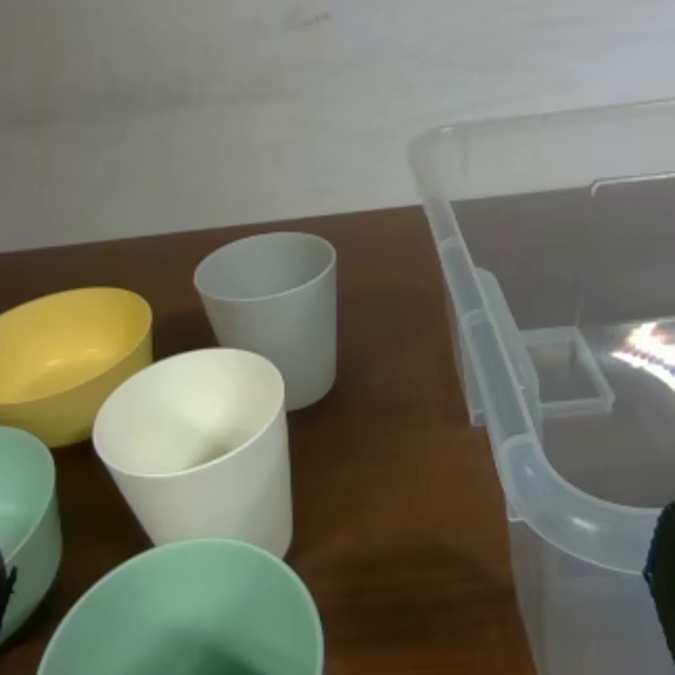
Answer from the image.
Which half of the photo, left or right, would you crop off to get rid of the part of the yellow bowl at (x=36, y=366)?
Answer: Left
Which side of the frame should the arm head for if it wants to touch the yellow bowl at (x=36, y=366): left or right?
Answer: Left
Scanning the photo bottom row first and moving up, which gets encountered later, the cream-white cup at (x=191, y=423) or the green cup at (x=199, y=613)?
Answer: The cream-white cup
